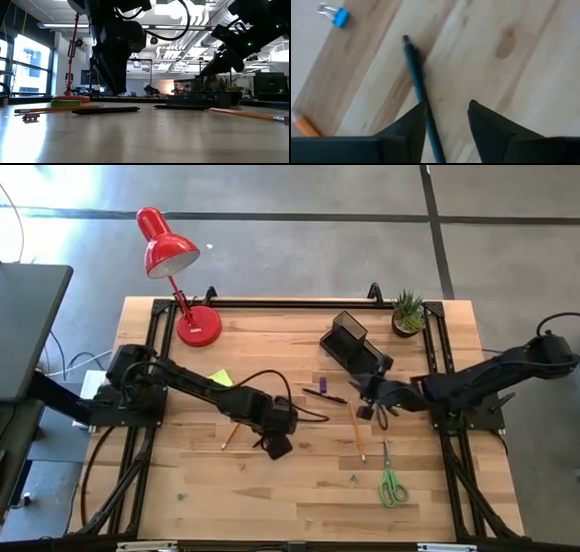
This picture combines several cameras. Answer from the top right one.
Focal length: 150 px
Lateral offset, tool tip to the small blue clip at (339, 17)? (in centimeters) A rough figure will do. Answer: I'd say 9 centimeters left.
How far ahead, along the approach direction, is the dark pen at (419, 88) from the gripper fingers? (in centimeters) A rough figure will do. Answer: About 3 centimeters.
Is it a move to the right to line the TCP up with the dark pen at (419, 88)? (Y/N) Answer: N
